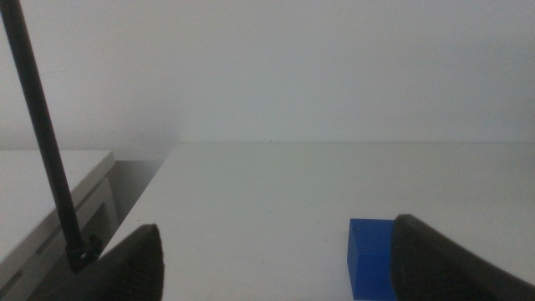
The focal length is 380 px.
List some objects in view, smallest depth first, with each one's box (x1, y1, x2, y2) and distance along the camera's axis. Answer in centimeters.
1. blue box: [347, 219, 395, 300]; 31.7 cm
2. black pole: [0, 0, 89, 262]; 37.0 cm
3. white cabinet: [0, 150, 119, 300]; 45.8 cm

